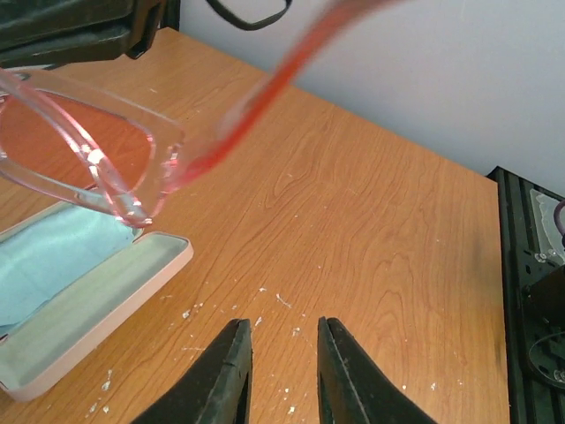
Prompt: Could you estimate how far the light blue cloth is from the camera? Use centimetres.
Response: 29.2 centimeters.

